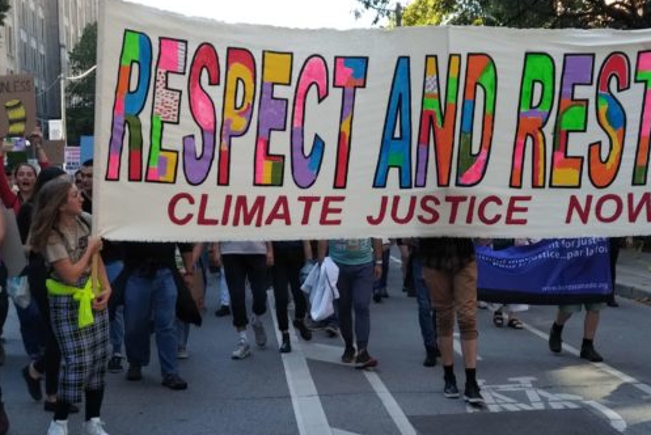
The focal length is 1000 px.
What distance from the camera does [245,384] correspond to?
8.04m

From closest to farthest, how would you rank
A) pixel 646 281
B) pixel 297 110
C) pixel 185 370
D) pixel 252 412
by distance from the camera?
pixel 297 110
pixel 252 412
pixel 185 370
pixel 646 281

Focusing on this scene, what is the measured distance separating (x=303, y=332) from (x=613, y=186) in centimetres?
510

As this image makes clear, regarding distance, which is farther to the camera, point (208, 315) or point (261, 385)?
point (208, 315)

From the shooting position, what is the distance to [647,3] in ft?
60.7

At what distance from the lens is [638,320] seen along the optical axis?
11725 mm

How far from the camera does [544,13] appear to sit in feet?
61.8

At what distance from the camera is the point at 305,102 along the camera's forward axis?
542 centimetres

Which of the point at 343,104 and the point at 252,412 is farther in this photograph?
the point at 252,412

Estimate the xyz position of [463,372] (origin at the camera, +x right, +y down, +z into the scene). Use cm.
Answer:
(116, 131, 832)

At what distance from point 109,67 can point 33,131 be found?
6.83 metres

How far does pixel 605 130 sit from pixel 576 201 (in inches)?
17.7

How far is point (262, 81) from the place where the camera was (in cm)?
533

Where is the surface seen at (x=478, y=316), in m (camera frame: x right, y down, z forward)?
(1.88, 1.22, 12.13)

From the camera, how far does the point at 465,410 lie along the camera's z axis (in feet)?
22.8

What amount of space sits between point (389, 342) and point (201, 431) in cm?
372

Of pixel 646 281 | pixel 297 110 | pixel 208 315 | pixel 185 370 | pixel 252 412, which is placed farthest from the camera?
pixel 646 281

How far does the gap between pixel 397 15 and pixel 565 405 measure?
45.5ft

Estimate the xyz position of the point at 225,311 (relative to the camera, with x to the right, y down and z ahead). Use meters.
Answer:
(-1.18, 1.13, 12.17)

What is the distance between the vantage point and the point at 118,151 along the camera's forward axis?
506 centimetres

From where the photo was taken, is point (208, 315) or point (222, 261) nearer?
point (222, 261)

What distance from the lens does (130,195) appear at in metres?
5.09

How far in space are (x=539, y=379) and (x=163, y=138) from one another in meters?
4.25
